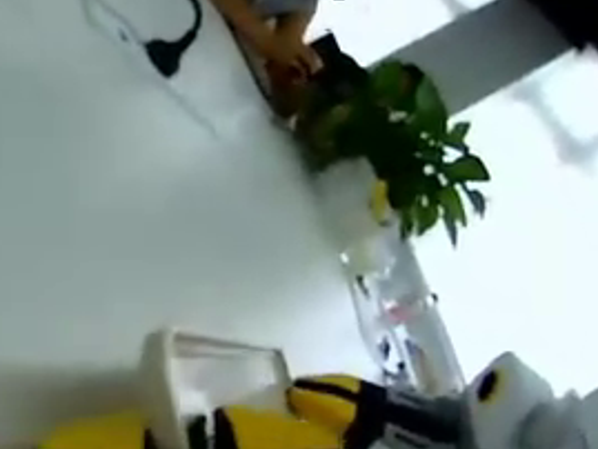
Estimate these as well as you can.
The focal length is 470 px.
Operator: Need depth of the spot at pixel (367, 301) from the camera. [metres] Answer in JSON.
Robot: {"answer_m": 1.022}
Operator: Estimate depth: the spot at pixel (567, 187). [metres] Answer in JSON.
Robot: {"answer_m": 2.350}
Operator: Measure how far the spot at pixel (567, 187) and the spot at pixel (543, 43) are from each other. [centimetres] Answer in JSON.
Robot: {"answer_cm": 98.6}
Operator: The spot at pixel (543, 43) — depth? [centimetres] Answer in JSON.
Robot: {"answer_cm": 260.4}
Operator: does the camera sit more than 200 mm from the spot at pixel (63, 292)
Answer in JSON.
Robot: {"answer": false}
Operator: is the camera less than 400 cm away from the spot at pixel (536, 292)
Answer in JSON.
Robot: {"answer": true}
